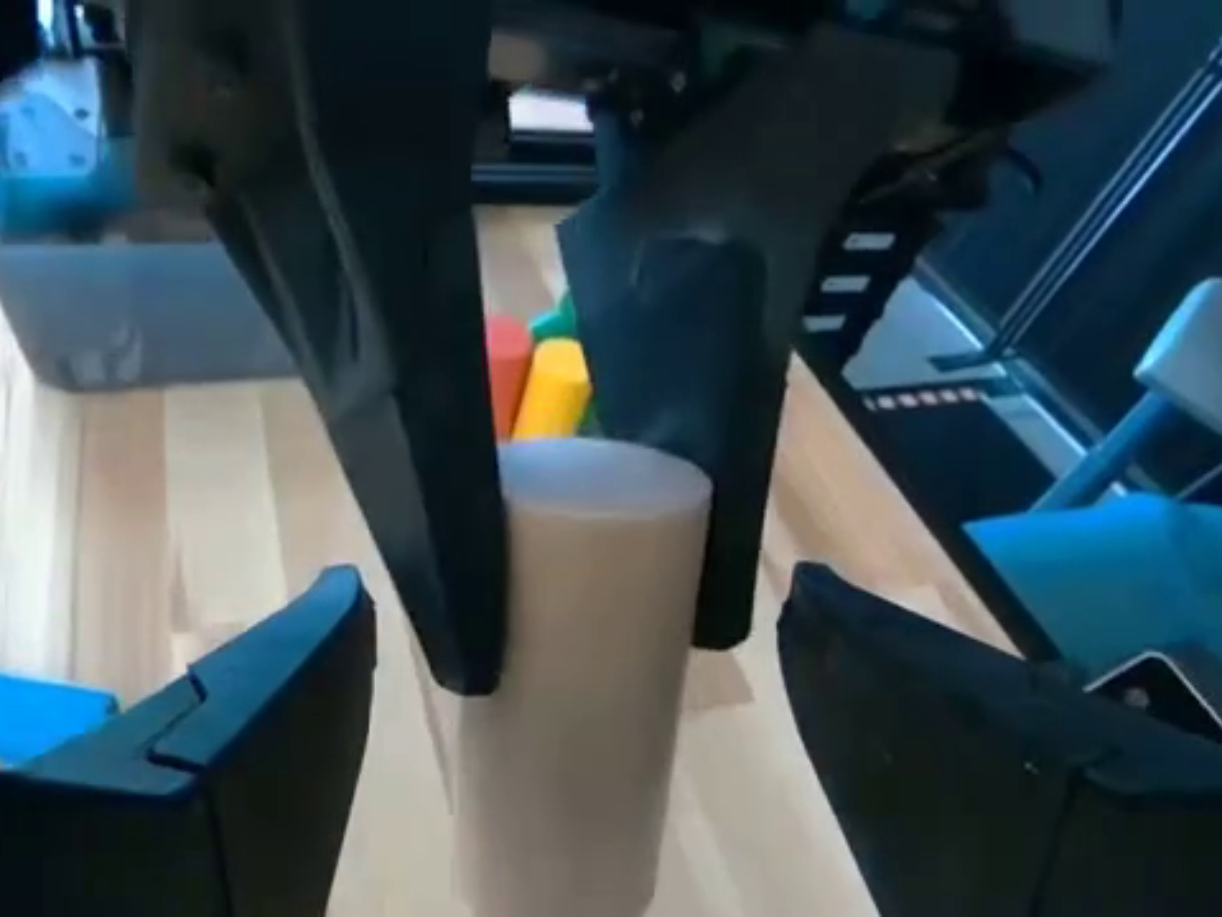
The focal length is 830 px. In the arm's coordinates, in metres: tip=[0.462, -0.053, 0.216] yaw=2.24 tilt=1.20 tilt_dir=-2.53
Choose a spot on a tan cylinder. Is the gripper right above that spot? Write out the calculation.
Tan cylinder: at (568, 739)
Where the gripper would land: (575, 610)
Error right in the image: about -0.002 m
Error up in the image: about -0.017 m
Image right, in the arm's axes = (cos(yaw), sin(yaw)) = (cos(2.24), sin(2.24)) = (-0.620, 0.784)
Image up, in the arm's axes = (-sin(yaw), cos(yaw)) = (-0.784, -0.620)
Move = error right * image right + error up * image up = -0.002 * (-0.620, 0.784) + (-0.017) * (-0.784, -0.620) = (0.015, 0.009) m
New position = tip + move = (0.462, -0.053) + (0.015, 0.009) = (0.477, -0.044) m
Distance to move = sqrt(0.015^2 + 0.009^2) = 0.017 m
Lined up (within 0.02 m)? 0.017 < 0.02, so yes
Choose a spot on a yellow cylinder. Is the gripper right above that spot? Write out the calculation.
Yellow cylinder: at (556, 396)
Where the gripper would land: (575, 610)
Error right in the image: about 0.030 m (measured parallel to the ground, though from here the point appears left of the landing spot)
Error up in the image: about 0.219 m
Image right, in the arm's axes = (cos(yaw), sin(yaw)) = (cos(2.24), sin(2.24)) = (-0.620, 0.784)
Image up, in the arm's axes = (-sin(yaw), cos(yaw)) = (-0.784, -0.620)
Move = error right * image right + error up * image up = 0.030 * (-0.620, 0.784) + 0.219 * (-0.784, -0.620) = (-0.190, -0.112) m
New position = tip + move = (0.462, -0.053) + (-0.190, -0.112) = (0.272, -0.165) m
Distance to move = sqrt((-0.190)^2 + (-0.112)^2) = 0.221 m
Lined up (within 0.02 m)? 0.221 >= 0.02, so no
